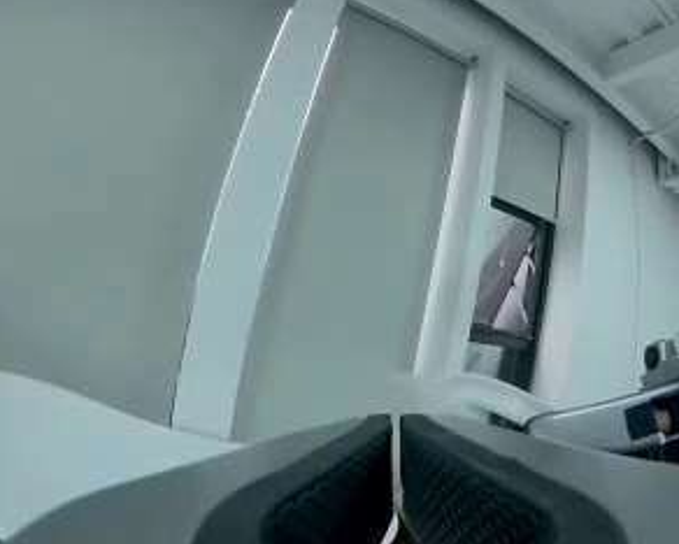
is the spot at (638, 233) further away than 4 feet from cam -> Yes.
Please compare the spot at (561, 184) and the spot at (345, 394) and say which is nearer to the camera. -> spot at (345, 394)
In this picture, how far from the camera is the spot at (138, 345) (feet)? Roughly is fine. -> 4
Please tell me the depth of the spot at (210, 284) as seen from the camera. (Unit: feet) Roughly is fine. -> 4
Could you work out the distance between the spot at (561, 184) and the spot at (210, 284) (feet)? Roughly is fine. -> 7
